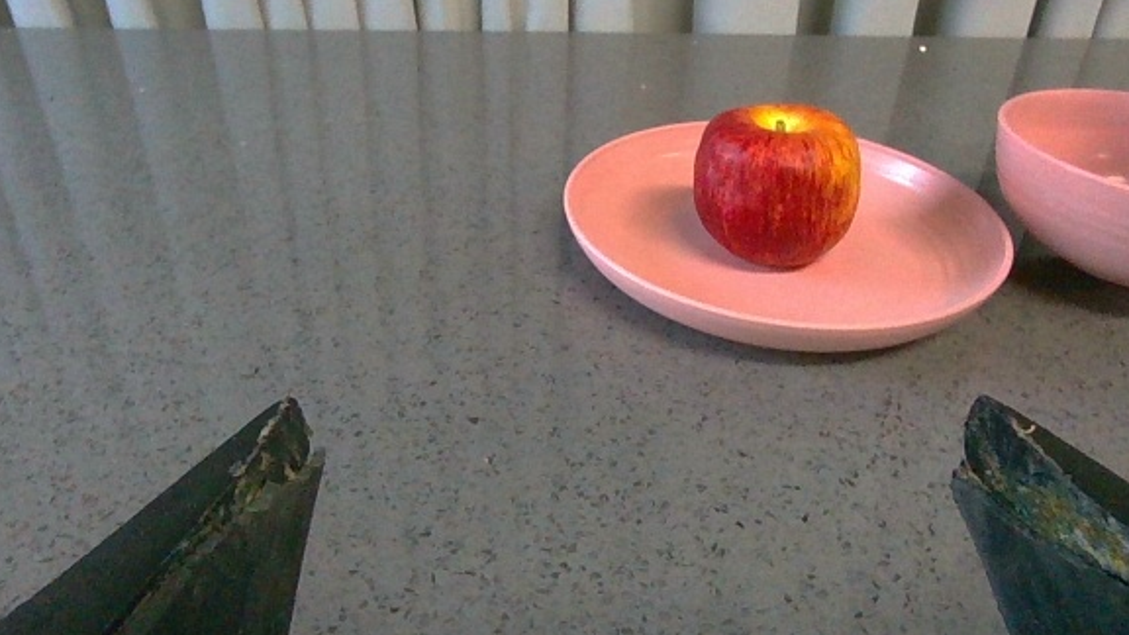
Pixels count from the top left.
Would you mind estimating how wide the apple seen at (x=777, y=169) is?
approx. 6.7 centimeters
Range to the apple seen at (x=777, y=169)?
approx. 31.1 centimeters
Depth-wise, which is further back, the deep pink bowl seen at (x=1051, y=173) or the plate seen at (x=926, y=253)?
the plate
